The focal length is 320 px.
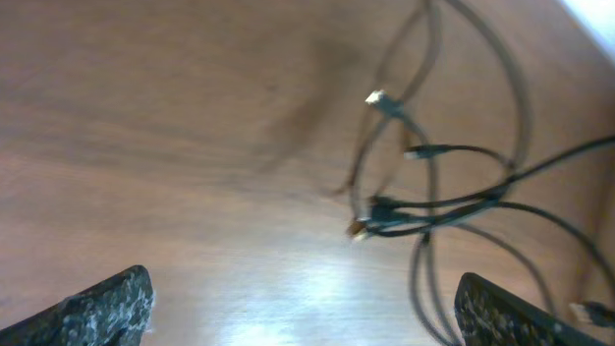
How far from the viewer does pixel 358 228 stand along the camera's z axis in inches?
14.85

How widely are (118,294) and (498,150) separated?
55.1 cm

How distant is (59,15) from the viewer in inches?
8.56

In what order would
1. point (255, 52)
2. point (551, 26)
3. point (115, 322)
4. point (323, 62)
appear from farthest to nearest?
1. point (551, 26)
2. point (323, 62)
3. point (255, 52)
4. point (115, 322)

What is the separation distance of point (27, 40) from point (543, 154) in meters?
0.718

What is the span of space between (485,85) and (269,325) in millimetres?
435

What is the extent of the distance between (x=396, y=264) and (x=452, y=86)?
0.819 ft

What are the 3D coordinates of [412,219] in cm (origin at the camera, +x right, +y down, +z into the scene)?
(13.9, 6.2, 42.1)

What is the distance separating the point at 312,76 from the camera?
0.319 metres

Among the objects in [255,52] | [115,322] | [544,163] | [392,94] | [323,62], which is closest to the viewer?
[115,322]

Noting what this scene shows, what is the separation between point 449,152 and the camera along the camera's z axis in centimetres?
44.0

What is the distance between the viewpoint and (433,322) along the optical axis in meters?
0.481

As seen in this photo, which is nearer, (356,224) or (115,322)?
(115,322)

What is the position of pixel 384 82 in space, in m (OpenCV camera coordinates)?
(0.089, -0.104, 0.365)

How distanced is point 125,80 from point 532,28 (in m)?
0.582

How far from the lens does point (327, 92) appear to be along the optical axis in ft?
1.084

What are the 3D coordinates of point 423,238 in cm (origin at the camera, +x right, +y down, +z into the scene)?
(16.2, 9.1, 44.0)

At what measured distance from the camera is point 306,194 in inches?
13.18

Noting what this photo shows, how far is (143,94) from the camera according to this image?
0.817 feet

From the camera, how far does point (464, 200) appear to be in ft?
1.547

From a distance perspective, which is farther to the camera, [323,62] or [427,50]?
[427,50]

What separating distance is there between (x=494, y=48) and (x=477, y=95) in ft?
0.246

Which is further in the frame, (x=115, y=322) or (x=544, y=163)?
(x=544, y=163)
